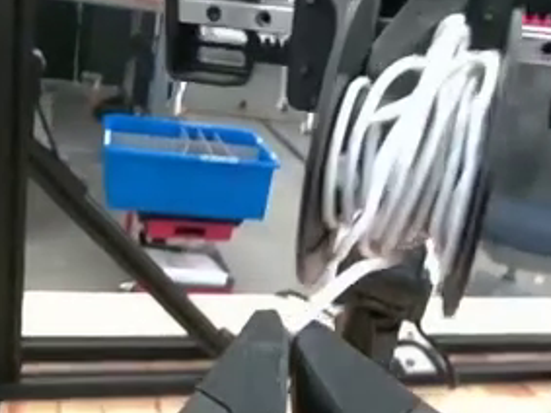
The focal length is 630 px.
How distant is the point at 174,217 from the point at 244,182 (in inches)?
10.85

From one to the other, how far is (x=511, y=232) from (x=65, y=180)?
185.0 cm

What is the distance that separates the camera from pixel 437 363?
66.1 cm

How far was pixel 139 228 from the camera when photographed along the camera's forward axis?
7.586ft

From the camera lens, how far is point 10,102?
0.43 meters

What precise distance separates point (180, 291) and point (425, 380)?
0.937 ft

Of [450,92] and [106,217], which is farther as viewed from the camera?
[106,217]

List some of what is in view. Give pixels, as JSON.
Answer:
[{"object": "cord", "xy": [400, 133]}]

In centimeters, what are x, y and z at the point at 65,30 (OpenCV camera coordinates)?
(-106.0, -88.3, 312.8)

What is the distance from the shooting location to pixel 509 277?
8.063ft

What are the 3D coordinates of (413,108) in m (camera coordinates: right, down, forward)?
(0.026, -0.019, 0.124)

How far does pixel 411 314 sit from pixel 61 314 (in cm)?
36.1

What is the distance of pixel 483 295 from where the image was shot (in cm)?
237.4

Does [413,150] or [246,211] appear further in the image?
[246,211]

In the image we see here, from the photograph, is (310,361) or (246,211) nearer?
(310,361)

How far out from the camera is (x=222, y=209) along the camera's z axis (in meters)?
2.05

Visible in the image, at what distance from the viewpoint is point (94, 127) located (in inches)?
109.74

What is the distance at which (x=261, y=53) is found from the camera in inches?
9.70
